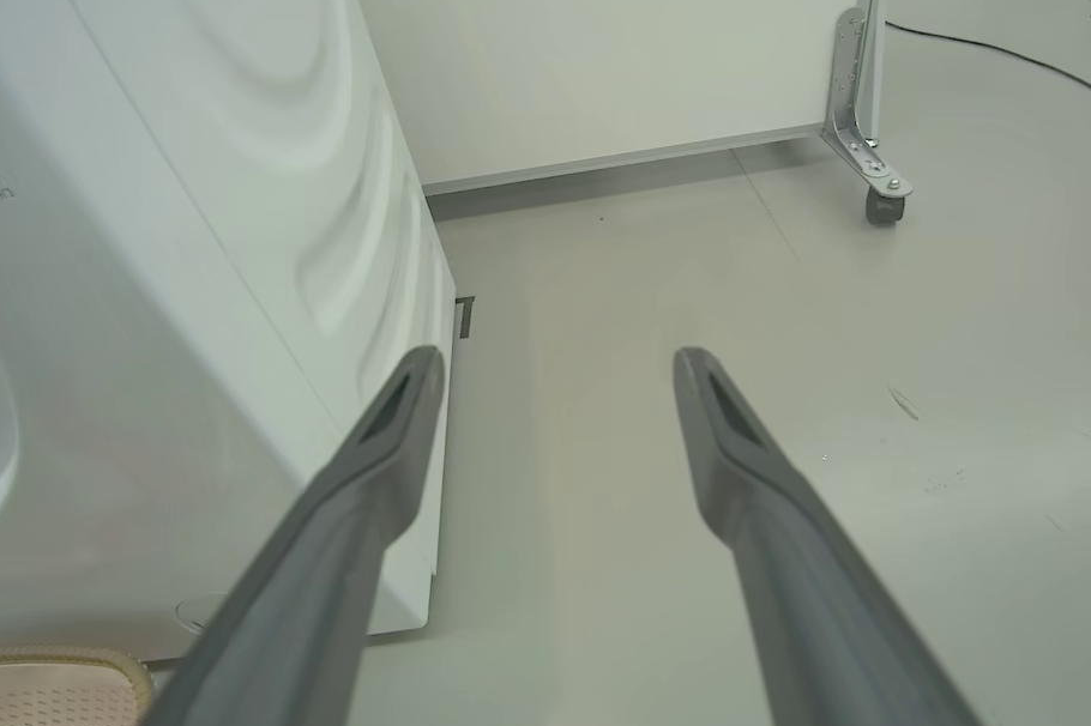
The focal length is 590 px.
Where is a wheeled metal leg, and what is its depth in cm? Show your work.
Position in the image: (888, 193)
Edges: (834, 42), (883, 223)
Size in the image = sqrt((883 - 834)^2 + (223 - 42)^2) = 188 px
Real size ≈ 25.6 cm
Distance from the camera = focal length * real size / size in the image = 590 * 25.6 / 188 = 80.3 cm
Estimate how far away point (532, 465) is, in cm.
60.9
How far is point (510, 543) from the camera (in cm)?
55.1
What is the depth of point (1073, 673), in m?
0.391
